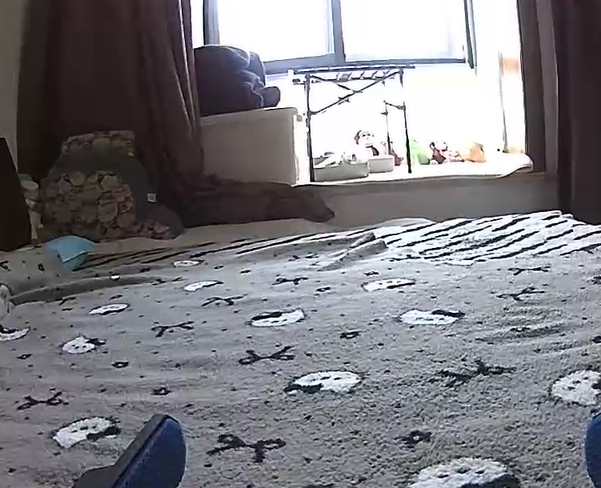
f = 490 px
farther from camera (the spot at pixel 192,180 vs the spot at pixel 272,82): spot at pixel 272,82
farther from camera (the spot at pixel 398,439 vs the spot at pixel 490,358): spot at pixel 490,358
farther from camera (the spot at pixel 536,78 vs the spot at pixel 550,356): spot at pixel 536,78
